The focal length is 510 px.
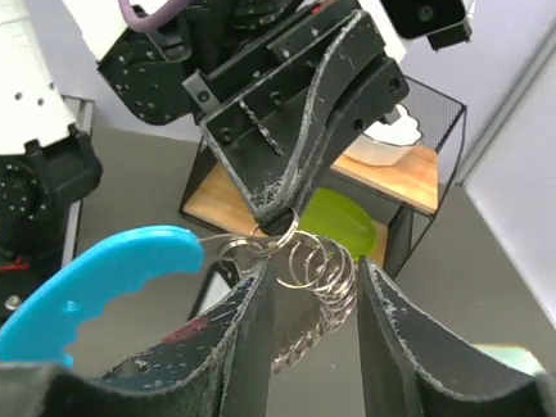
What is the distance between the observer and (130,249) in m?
0.179

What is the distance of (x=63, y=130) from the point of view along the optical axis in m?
0.480

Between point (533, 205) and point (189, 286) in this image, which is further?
point (533, 205)

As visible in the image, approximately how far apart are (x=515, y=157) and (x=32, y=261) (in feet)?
2.695

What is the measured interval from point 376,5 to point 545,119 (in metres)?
0.751

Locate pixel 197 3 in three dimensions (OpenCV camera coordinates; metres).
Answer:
(-0.048, -0.123, 0.304)

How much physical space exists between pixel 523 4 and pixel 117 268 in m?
0.866

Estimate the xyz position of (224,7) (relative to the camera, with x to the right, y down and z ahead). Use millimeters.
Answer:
(-32, -120, 302)

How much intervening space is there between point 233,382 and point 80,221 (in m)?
0.592

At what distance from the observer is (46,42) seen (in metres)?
0.740

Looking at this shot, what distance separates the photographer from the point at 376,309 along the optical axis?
105 millimetres

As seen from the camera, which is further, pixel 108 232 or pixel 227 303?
pixel 108 232

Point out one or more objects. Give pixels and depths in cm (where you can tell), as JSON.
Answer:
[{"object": "rings", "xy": [329, 268]}, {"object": "blue tag", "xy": [99, 281], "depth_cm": 18.3}]

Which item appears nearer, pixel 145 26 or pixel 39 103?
pixel 145 26

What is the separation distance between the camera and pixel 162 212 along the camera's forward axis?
26.81 inches

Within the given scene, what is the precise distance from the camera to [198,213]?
68.6cm

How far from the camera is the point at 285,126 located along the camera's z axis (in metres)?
0.234

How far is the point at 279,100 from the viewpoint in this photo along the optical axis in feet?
0.813
